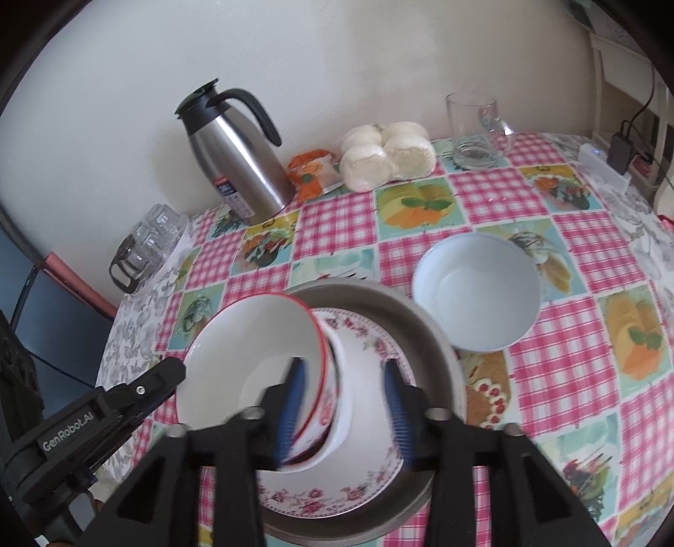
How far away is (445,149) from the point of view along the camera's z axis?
389mm

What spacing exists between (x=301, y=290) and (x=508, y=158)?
403mm

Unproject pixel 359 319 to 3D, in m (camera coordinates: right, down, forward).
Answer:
(0.014, 0.019, 0.213)

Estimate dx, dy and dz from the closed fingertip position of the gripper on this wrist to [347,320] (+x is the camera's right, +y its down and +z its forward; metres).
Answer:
(0.004, -0.016, 0.092)

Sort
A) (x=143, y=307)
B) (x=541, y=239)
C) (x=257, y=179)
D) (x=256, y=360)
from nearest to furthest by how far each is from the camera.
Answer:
1. (x=256, y=360)
2. (x=541, y=239)
3. (x=257, y=179)
4. (x=143, y=307)

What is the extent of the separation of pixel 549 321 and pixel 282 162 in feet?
1.857

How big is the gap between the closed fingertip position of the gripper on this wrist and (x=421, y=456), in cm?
7.1

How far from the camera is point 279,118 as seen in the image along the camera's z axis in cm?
42.6

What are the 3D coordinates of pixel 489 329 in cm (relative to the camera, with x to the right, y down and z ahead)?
(12.7, 2.8, 19.5)

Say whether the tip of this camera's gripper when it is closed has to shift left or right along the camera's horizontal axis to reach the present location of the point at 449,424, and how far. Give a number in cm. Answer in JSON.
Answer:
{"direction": "right", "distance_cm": 3.3}

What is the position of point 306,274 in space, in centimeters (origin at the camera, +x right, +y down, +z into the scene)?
(-4.7, -2.9, 33.8)

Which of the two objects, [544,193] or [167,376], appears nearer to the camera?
[167,376]

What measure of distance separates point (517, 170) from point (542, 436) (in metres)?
0.374

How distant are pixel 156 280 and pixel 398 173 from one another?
575 millimetres

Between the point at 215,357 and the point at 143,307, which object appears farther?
the point at 143,307

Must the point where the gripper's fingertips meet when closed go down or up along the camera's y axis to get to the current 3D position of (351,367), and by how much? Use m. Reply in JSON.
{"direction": "down", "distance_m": 0.025}

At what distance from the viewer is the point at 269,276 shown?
36.5 centimetres

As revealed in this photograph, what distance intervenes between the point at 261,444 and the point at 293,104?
546mm

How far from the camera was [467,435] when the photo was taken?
63 millimetres

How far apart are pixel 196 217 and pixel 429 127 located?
0.613m

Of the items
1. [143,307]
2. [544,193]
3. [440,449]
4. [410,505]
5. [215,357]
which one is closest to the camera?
[440,449]

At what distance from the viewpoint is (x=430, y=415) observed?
0.075 m

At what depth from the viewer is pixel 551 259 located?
22.3cm

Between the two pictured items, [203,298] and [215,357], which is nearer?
[215,357]

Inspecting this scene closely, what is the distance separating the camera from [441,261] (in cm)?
22.8

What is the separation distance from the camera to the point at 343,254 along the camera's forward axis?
334 mm

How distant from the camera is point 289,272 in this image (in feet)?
1.156
